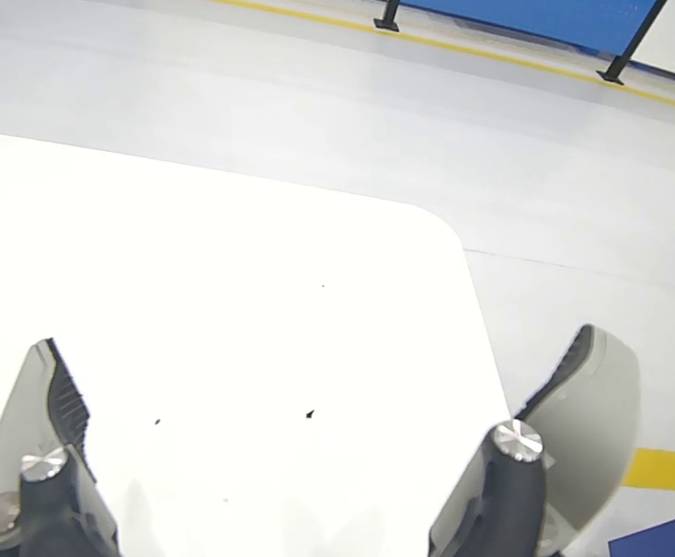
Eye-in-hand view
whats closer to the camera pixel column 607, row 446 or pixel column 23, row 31 pixel column 607, row 446
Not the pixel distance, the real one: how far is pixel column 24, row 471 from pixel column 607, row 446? 0.11 m
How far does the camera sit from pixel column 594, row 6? 2.59 m
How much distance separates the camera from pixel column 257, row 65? 2.02 m
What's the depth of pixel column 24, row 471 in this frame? 0.07 m
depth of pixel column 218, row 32 2.17 m
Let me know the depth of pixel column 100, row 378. 0.25 m
